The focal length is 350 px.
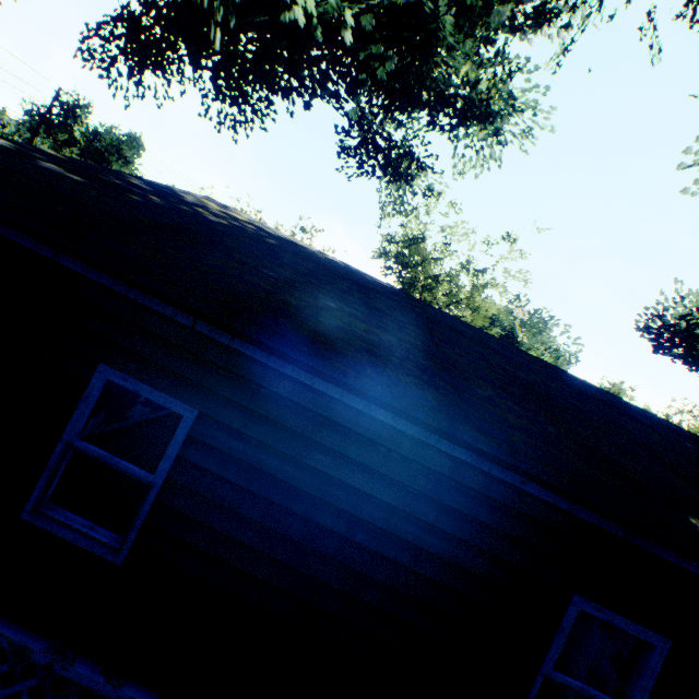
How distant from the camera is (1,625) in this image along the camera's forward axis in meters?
3.17

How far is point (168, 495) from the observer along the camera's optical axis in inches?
130

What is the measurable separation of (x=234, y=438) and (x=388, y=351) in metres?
1.68

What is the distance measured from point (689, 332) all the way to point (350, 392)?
1613 cm

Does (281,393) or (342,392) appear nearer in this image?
(342,392)

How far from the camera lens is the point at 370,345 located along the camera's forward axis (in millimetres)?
2971

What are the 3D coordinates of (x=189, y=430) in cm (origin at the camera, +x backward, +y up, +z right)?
(-332, -77, -152)

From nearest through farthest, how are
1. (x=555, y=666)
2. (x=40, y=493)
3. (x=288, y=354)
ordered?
1. (x=288, y=354)
2. (x=40, y=493)
3. (x=555, y=666)

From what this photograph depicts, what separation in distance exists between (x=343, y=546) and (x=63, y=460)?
2781 millimetres

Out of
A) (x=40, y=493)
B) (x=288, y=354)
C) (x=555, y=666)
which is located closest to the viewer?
(x=288, y=354)

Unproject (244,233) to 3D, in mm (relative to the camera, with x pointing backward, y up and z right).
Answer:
(-5695, 1895, -1717)

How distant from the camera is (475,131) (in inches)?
943

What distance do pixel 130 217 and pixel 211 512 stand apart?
288cm

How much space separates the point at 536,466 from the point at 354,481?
1703mm

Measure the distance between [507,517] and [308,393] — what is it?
7.36 ft

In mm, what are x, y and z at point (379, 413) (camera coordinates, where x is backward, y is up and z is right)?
(-2139, -391, 184)

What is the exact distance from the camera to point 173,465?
10.8ft

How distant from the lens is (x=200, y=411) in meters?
3.33

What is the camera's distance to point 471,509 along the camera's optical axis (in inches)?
132

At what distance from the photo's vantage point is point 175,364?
3338 mm

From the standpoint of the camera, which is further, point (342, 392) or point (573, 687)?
point (573, 687)

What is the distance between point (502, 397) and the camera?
11.1 ft
